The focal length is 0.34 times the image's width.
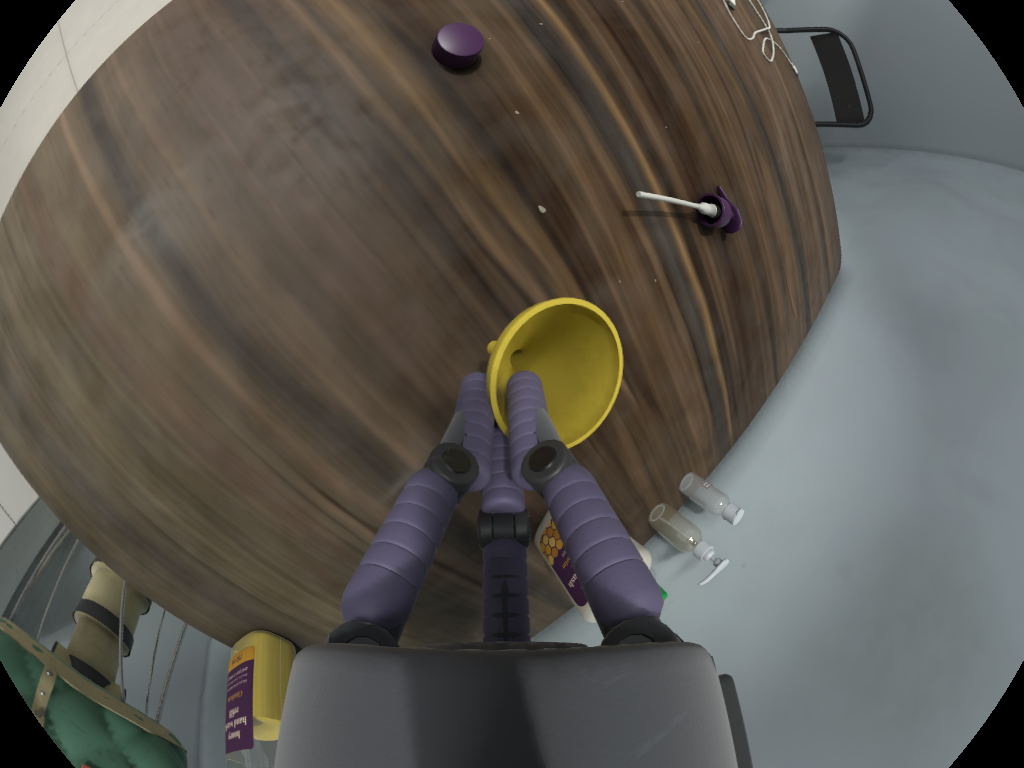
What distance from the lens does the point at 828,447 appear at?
336 mm

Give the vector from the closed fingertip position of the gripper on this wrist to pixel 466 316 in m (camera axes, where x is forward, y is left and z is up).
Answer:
(0.092, 0.026, 0.054)

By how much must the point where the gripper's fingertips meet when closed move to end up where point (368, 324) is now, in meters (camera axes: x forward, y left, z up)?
(0.069, 0.083, 0.047)

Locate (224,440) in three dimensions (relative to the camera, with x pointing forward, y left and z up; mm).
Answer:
(176, 191, -38)

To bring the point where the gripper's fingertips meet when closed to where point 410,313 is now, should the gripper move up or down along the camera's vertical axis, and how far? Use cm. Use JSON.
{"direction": "up", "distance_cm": 5.4}

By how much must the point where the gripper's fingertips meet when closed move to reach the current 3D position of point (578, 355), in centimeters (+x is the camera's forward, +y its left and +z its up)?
(1.4, -3.1, 2.2)

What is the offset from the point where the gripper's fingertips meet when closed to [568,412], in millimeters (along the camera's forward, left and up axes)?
(14, -27, -1)

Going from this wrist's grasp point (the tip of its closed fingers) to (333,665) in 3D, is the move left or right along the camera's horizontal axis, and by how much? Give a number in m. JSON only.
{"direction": "left", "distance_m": 0.018}

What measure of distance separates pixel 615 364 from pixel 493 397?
0.05 m

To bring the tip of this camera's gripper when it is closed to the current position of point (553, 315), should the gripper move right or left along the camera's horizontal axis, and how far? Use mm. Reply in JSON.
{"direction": "right", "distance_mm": 19}

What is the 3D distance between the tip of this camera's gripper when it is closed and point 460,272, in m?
0.12

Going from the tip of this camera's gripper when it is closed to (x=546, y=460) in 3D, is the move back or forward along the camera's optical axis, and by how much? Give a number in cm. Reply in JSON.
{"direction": "back", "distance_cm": 4.3}

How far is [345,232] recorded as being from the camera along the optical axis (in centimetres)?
17.5

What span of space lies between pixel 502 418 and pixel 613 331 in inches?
2.08

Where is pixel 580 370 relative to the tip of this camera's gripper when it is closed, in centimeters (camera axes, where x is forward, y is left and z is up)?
(1.6, -3.2, 1.6)

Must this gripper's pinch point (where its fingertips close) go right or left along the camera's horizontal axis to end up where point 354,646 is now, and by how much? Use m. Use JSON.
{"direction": "left", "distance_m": 0.016}

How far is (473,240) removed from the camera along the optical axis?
0.21 metres

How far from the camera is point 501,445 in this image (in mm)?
121

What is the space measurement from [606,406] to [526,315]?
0.05m

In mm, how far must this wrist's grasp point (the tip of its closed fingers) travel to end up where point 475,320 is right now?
110
